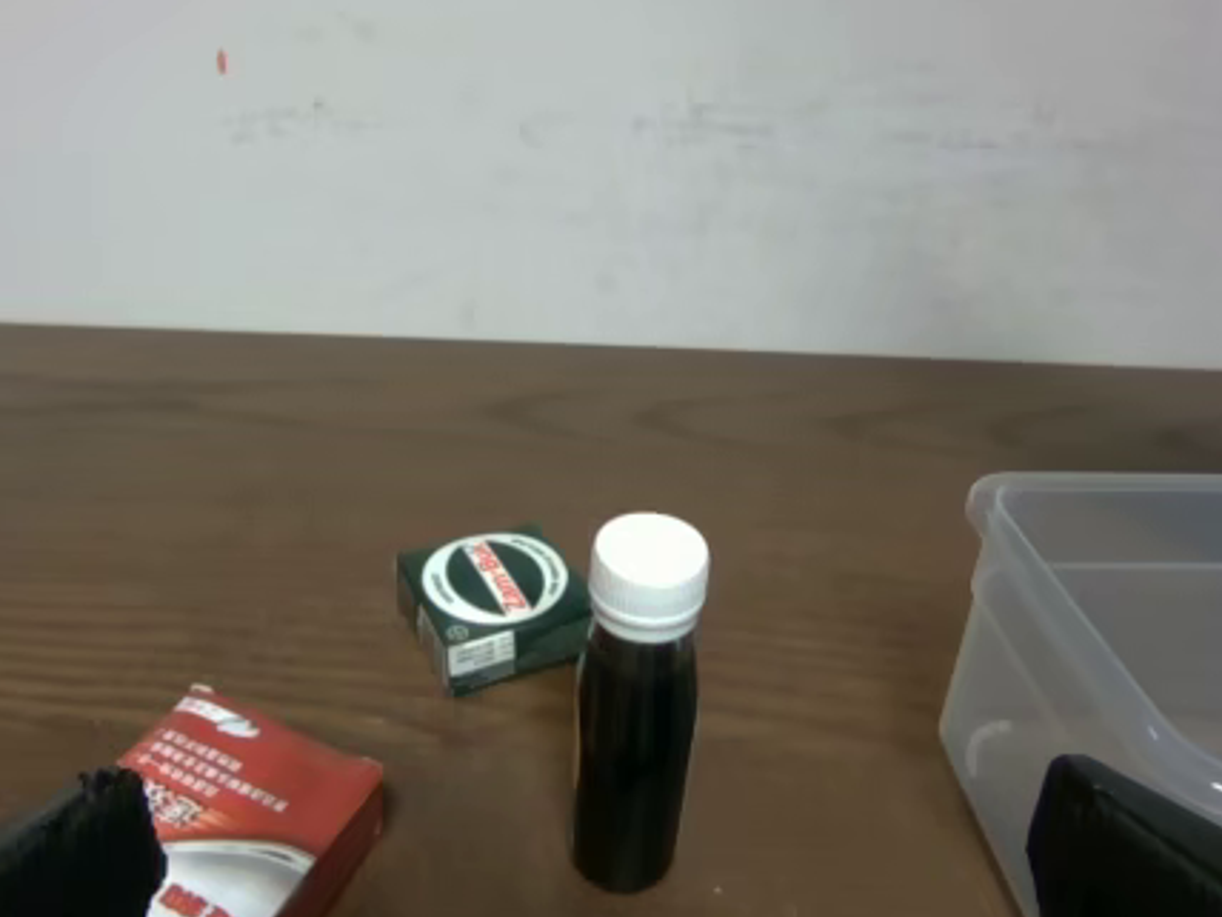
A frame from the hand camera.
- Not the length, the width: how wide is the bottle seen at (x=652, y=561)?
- About 31 mm
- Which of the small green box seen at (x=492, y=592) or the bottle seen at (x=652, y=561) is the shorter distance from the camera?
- The bottle
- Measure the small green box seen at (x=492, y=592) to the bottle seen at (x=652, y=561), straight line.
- About 133 mm
